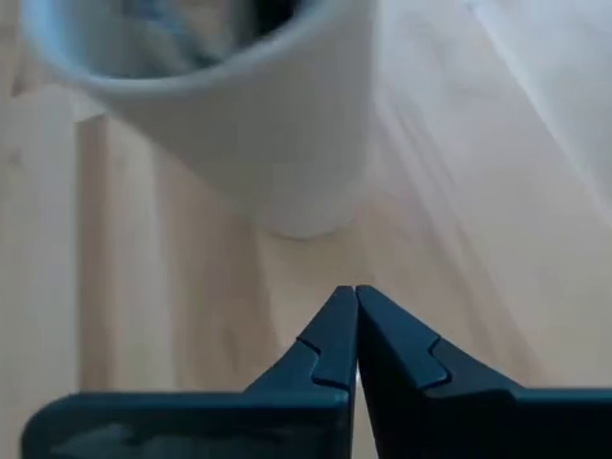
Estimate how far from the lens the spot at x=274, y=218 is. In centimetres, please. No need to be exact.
It's roughly 15 centimetres from the lens.
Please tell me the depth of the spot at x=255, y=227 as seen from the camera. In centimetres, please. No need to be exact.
The spot at x=255, y=227 sits about 19 centimetres away.
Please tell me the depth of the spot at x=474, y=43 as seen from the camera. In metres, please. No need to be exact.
About 0.20 metres.
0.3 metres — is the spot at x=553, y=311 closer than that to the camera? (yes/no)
yes
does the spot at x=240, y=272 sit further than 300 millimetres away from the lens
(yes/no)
no
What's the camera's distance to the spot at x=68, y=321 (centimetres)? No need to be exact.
I'd estimate 19 centimetres.
